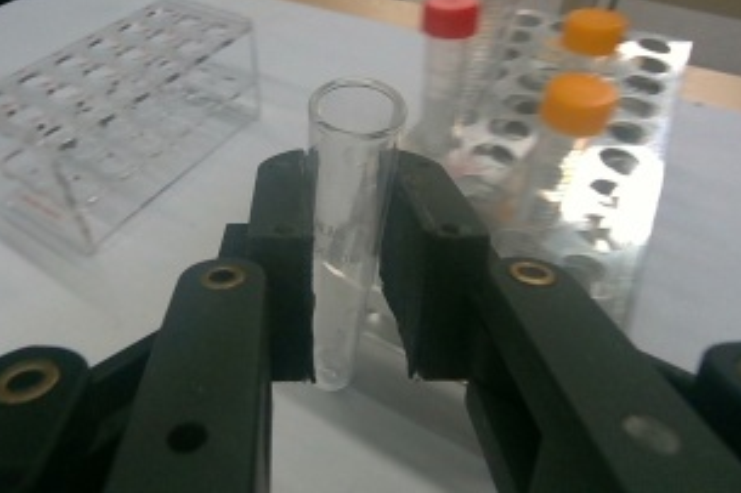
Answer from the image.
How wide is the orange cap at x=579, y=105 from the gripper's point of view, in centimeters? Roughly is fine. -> Approx. 2 cm.
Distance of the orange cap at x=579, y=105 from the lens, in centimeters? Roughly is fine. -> Approx. 16 cm.
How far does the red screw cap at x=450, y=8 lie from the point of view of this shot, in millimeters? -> Approx. 188 mm.
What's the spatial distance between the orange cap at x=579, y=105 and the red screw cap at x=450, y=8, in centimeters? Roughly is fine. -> Approx. 6 cm.
